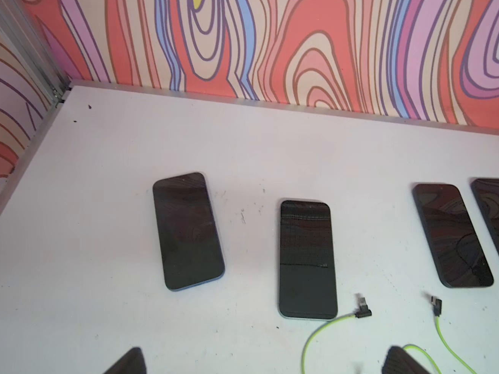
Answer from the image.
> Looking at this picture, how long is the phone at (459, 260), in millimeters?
146 mm
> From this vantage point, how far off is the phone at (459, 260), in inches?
13.4 in
